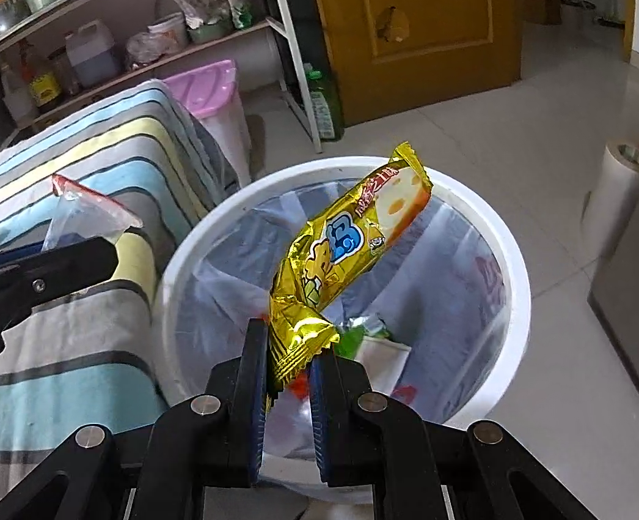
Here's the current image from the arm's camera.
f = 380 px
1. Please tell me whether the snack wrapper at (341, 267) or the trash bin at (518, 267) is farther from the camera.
the trash bin
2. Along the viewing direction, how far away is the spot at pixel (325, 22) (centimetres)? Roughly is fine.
~95 centimetres
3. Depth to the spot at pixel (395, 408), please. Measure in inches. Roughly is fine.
~3 inches
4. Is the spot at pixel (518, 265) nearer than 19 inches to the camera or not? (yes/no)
yes
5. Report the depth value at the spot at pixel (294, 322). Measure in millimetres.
~111 millimetres
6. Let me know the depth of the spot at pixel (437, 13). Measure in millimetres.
~1000 millimetres
